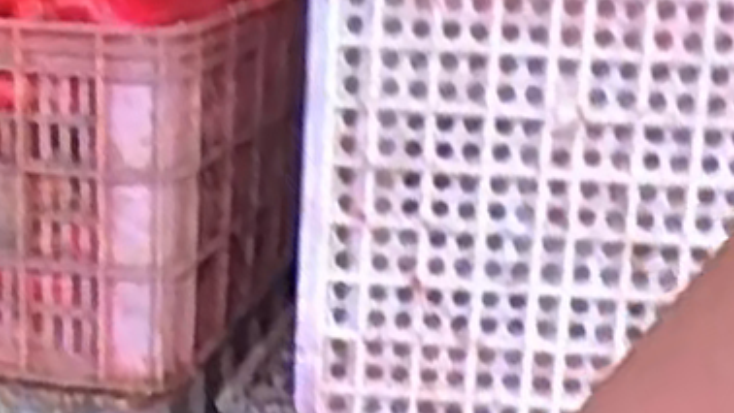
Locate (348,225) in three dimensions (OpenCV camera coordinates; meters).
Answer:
(-0.013, 0.013, 1.022)

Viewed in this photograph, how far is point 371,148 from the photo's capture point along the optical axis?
3.303 feet

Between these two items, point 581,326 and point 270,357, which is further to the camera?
point 270,357

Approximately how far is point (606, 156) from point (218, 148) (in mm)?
331

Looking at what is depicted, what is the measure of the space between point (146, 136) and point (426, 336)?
253 millimetres

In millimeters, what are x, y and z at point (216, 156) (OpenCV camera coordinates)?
(-121, -40, 1181)

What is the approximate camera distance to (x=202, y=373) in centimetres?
118.8

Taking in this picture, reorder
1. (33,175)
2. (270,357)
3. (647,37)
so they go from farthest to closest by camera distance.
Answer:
(270,357) → (33,175) → (647,37)

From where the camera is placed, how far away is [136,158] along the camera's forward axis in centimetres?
109.0

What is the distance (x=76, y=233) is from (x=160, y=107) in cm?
11.2

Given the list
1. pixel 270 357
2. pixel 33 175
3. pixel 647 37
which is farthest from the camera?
pixel 270 357

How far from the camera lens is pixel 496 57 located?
3.255ft

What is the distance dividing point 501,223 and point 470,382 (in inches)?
4.62

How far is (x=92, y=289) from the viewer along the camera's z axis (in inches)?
43.83

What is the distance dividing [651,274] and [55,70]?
1.449 feet

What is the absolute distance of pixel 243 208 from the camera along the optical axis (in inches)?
49.55

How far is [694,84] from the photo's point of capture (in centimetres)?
99.5

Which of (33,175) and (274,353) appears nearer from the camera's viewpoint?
(33,175)

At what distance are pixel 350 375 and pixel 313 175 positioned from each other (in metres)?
0.149

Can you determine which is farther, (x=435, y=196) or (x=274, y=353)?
(x=274, y=353)

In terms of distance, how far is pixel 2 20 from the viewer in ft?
3.463

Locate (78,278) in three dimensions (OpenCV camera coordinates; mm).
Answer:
(-216, 54, 1104)

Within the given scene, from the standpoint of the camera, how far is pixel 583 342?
41.01 inches
